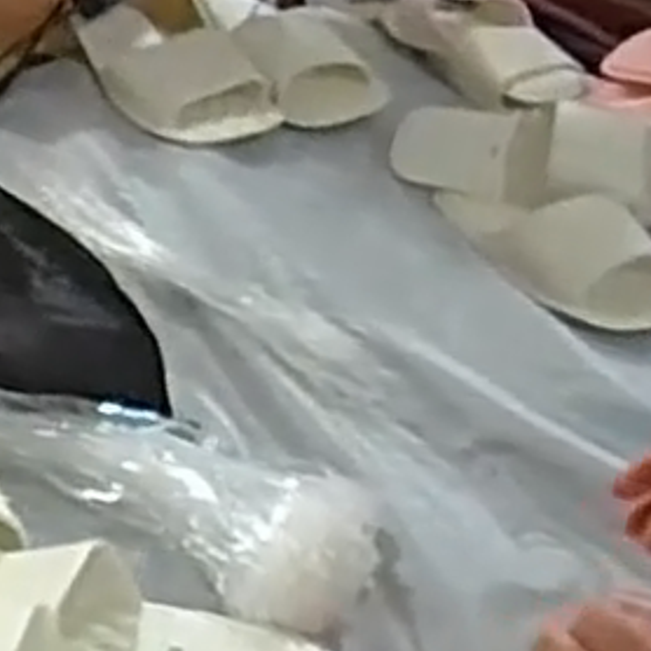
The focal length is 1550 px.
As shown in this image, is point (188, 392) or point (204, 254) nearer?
point (188, 392)

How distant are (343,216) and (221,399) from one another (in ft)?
0.821

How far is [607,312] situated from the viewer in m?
1.020

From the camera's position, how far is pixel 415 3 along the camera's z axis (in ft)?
4.421

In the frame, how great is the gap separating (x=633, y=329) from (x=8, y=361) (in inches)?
15.99

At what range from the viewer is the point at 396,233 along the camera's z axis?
113.4 cm

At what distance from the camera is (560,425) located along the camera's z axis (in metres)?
0.957

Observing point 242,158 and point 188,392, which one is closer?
point 188,392

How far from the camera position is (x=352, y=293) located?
1.111m

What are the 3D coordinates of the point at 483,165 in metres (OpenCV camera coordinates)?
(0.117, -0.119, 1.151)

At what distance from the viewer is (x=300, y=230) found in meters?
1.112

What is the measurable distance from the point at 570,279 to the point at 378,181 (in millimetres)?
196

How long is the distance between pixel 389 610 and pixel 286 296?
0.279 m

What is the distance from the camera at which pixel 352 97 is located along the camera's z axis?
4.111ft

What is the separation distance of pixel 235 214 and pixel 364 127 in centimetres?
16.9

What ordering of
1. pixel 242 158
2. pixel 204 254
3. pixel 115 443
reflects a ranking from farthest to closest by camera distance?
pixel 242 158, pixel 204 254, pixel 115 443

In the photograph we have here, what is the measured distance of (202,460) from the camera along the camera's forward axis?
0.806 m

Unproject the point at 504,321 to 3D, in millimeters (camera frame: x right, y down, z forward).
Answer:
(128, -3, 1116)

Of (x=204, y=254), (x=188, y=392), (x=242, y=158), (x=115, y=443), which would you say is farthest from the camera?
(x=242, y=158)

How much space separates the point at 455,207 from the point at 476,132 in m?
0.061

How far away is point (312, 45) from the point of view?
49.18 inches

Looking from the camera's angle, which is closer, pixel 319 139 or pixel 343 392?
pixel 343 392

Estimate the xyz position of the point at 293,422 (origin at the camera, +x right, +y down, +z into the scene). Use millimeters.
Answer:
(-19, 57, 908)
